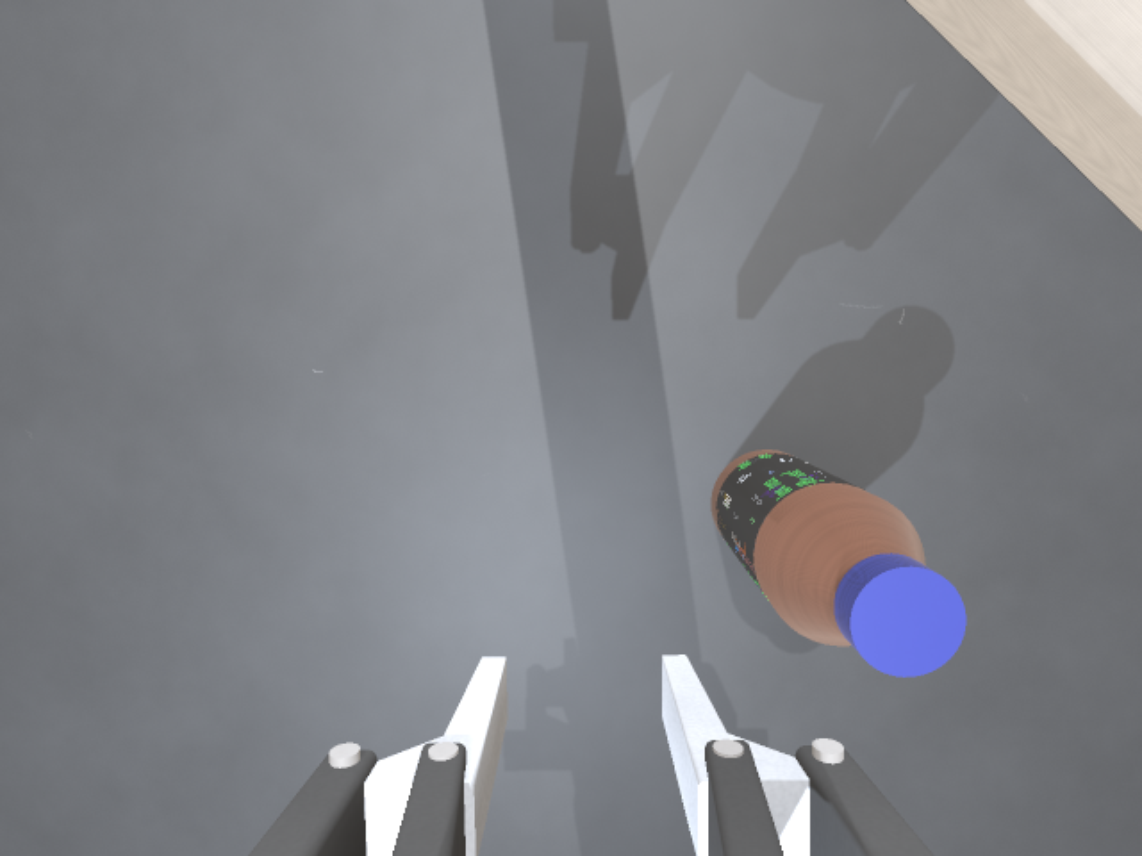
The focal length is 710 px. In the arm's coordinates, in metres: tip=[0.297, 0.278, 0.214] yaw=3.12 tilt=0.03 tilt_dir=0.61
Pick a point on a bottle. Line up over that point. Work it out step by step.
Bottle: at (837, 562)
Where the gripper would land: (590, 504)
Gap right in the image ≈ 0.074 m
Gap up in the image ≈ 0.010 m (measured in the arm's xy plane; from this camera angle, the point appears below the landing spot)
Image right, in the arm's axes = (cos(yaw), sin(yaw)) = (cos(3.12), sin(3.12)) = (-1.000, 0.022)
Image up, in the arm's axes = (-sin(yaw), cos(yaw)) = (-0.022, -1.000)
Move = gap right × image right + gap up × image up = 0.074 × (-1.000, 0.022) + 0.010 × (-0.022, -1.000) = (-0.074, -0.008) m
Target = tip + move = (0.297, 0.278) + (-0.074, -0.008) = (0.223, 0.270) m
Length of the move = √((-0.074)² + (-0.008)²) = 0.074 m
Lined up before moving (within 0.02 m)? 0.074 ≥ 0.02, so no
